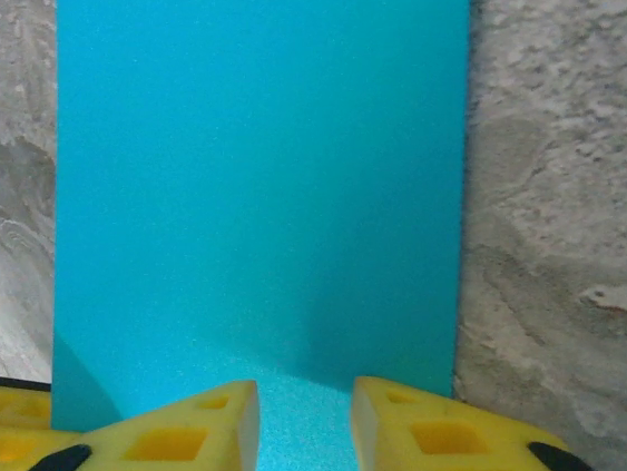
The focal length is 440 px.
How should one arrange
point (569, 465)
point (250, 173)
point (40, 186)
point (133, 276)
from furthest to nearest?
point (40, 186), point (133, 276), point (250, 173), point (569, 465)

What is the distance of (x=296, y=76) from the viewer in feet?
0.26

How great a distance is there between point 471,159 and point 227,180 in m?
0.05

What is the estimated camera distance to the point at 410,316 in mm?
81

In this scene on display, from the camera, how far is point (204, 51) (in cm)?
9.0

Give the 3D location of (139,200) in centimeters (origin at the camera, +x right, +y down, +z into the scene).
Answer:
(-4.4, -0.9, 10.9)

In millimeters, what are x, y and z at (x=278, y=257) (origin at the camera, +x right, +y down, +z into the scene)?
(-7, 5, 93)

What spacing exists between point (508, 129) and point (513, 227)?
1.5cm

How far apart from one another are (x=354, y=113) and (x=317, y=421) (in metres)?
0.07

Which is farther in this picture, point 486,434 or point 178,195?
point 178,195

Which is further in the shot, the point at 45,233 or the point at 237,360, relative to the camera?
the point at 45,233

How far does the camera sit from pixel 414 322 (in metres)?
0.08

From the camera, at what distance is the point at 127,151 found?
107mm

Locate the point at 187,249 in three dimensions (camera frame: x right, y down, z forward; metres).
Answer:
(-0.031, 0.004, 0.105)

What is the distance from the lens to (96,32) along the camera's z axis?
102 millimetres

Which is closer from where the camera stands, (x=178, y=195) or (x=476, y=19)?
(x=476, y=19)

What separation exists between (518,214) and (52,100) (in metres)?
0.14

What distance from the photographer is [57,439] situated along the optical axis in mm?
105

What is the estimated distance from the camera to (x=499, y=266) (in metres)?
0.07

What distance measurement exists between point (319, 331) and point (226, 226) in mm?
31

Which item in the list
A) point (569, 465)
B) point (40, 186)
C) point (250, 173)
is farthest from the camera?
point (40, 186)

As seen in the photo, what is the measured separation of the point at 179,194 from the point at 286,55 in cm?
4.2

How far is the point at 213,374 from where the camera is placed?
0.11 metres
